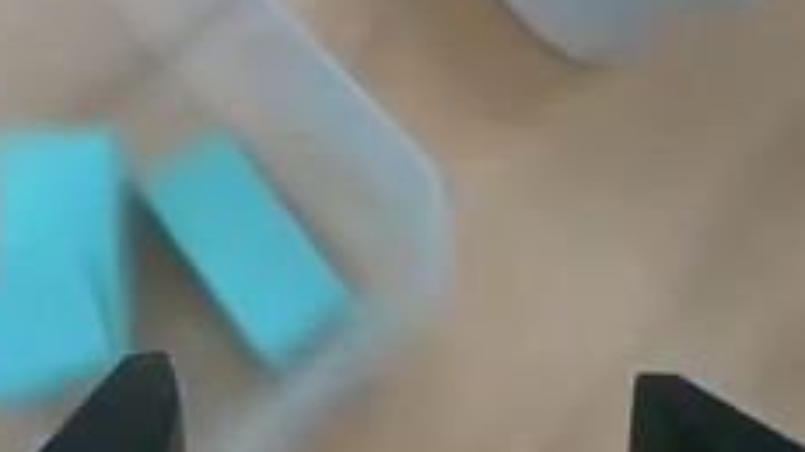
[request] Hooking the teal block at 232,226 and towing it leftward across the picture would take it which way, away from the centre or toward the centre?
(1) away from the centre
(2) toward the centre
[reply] 1
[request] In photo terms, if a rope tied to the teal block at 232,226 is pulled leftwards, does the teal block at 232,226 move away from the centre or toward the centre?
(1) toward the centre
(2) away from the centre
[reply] 2
